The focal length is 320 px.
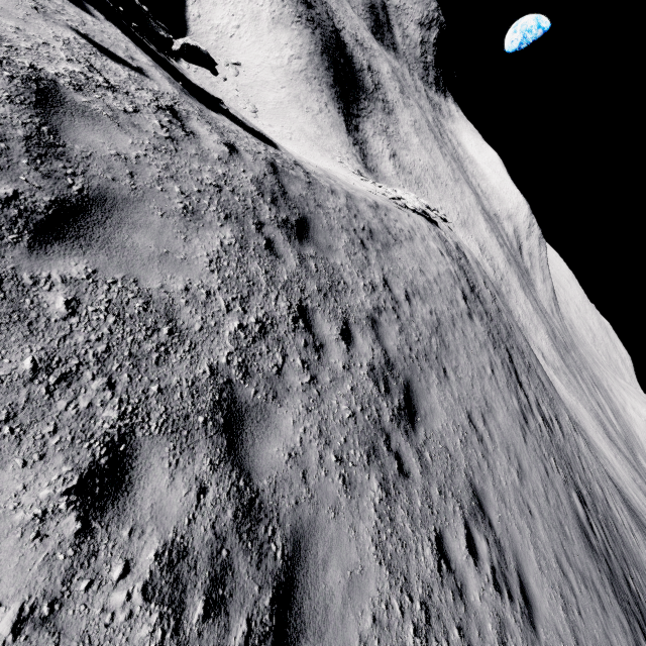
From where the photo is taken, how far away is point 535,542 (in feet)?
25.0

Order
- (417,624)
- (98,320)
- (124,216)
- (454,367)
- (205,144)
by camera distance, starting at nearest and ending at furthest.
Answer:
(98,320) → (124,216) → (417,624) → (205,144) → (454,367)

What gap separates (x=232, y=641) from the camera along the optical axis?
2445mm

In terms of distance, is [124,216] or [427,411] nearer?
[124,216]

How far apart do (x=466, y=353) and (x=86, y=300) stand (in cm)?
1087

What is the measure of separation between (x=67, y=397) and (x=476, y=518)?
6849 mm

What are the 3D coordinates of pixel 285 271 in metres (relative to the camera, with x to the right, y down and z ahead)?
(-0.63, -0.86, 5.34)

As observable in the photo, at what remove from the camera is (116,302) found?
3.03m

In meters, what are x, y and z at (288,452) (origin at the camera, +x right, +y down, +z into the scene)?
(-0.39, 1.46, 3.64)

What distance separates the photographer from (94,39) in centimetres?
548

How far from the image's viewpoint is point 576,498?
12812 millimetres

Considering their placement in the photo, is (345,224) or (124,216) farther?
(345,224)

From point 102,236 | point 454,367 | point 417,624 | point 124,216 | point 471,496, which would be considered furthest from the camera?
point 454,367

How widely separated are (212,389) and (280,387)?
0.93 meters

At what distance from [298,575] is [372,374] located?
10.9ft

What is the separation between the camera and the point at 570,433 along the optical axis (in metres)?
19.5

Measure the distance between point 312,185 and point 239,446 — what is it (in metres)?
7.03

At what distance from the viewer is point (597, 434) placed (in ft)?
205

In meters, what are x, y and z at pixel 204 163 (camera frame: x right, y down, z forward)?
(-1.89, -2.55, 5.14)

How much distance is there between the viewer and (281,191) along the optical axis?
22.0ft

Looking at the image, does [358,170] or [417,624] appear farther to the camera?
[358,170]

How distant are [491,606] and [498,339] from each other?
1363 centimetres

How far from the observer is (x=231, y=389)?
3498 mm
